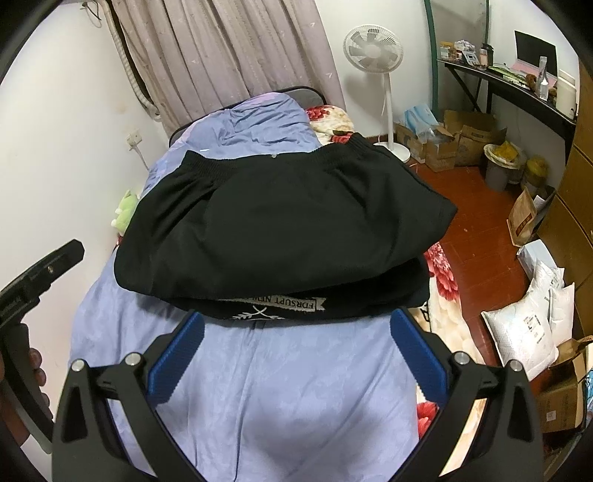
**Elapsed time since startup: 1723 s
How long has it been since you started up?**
It has been 1723 seconds since I started up.

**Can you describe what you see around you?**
I'm in a bedroom, with black gripper jaws with blue pads in front of a black garment above a bed with bluish-purple bedding. A white standing fan is near the far wall, and a dark desk with various items on it is at the right. Cardboard boxes and pale packages sit on the reddish floor.

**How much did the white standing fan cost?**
I can't tell its price.

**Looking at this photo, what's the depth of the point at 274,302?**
About 336 millimetres.

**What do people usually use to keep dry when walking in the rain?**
An umbrella or a raincoat.

